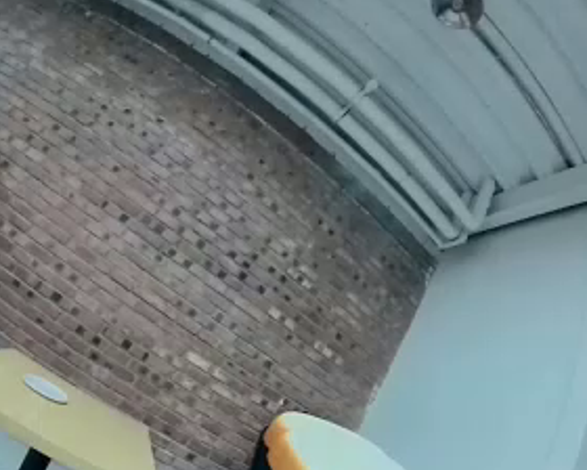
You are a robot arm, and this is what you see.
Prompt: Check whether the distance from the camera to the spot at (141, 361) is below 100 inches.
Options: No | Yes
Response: Yes

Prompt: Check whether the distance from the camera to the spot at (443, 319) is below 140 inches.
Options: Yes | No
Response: Yes

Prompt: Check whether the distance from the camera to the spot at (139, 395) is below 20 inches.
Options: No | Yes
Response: No

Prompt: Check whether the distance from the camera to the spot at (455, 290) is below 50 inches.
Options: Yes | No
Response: No

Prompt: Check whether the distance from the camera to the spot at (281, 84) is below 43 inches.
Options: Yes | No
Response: No

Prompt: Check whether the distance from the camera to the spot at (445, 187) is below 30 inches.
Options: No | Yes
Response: No

